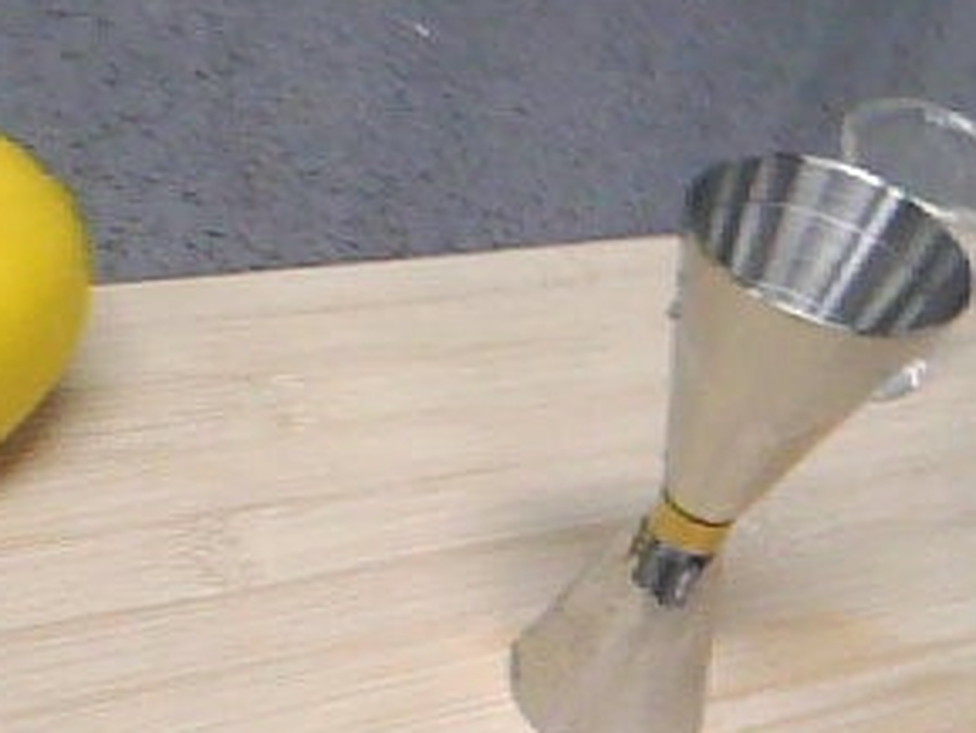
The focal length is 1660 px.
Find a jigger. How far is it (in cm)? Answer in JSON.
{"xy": [822, 278], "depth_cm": 27.5}
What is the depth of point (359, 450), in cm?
37.1
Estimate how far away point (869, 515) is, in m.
0.39
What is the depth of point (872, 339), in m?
0.24
